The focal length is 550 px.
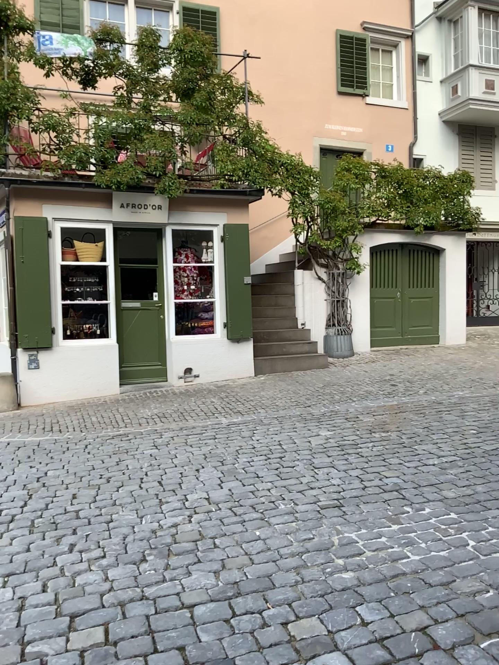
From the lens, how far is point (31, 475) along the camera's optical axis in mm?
4254

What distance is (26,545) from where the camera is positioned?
3076 millimetres

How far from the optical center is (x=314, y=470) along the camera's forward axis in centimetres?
414

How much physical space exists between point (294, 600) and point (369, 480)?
1.59m

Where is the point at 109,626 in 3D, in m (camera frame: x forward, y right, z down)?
(2.32, -0.59, 1.24)

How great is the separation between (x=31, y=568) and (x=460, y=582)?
210 cm

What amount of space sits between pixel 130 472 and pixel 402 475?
204cm

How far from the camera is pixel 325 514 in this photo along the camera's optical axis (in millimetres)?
3326

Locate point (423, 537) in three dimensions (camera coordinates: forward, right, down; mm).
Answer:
(2975, 933, 1117)

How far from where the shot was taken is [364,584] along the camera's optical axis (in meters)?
2.54

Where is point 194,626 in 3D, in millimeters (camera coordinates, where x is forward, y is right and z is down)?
(2289, -231, 1226)

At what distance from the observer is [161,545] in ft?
9.86

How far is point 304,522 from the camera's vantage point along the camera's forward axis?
323cm

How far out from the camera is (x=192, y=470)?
4.25 metres

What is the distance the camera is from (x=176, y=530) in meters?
3.19
